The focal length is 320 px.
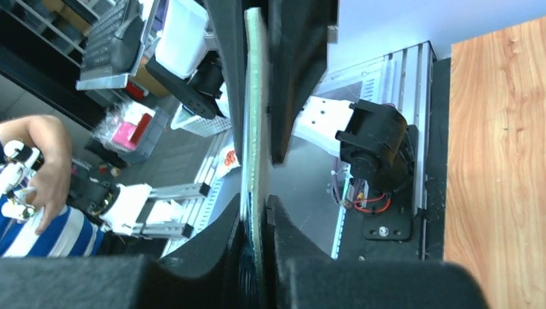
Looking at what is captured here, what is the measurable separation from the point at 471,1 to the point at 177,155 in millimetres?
2750

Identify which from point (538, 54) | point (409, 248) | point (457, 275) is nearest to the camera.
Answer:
point (457, 275)

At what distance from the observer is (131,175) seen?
3.413 metres

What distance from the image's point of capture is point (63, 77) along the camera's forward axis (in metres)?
4.027

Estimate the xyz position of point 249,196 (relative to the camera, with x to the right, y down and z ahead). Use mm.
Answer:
(-8, 15, 112)

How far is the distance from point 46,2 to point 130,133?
1968mm

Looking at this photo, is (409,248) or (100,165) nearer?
(409,248)

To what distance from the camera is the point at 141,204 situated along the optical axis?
91.6cm

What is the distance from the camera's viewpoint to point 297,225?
560 millimetres

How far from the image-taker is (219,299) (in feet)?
0.169

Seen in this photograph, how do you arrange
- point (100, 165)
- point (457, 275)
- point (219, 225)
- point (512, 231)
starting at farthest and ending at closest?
point (100, 165) → point (512, 231) → point (219, 225) → point (457, 275)

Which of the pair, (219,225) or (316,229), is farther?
(316,229)

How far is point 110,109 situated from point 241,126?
4185mm

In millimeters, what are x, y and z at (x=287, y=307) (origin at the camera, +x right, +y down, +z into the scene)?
(1, 15, 31)

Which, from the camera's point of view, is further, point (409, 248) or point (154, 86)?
point (154, 86)

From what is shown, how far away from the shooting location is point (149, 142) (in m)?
3.482

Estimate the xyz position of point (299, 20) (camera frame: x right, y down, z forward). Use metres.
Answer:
(0.011, -0.055, 0.132)

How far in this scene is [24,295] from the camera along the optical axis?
0.101 feet

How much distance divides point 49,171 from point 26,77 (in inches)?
136.43

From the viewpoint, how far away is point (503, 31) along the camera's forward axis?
1.743 ft

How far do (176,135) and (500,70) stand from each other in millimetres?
3086

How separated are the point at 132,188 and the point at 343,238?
2.228 feet

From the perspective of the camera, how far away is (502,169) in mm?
411
